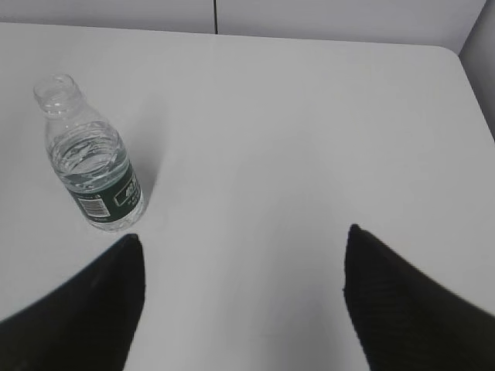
Query: If the camera were rotated 180 degrees about its viewing axis, would the bottle seen at [88, 158] appear to the left of the gripper?
Result: No
Query: If this image were rotated 180 degrees, which side of the gripper would the bottle seen at [88, 158] be on, left or right?
Result: Right
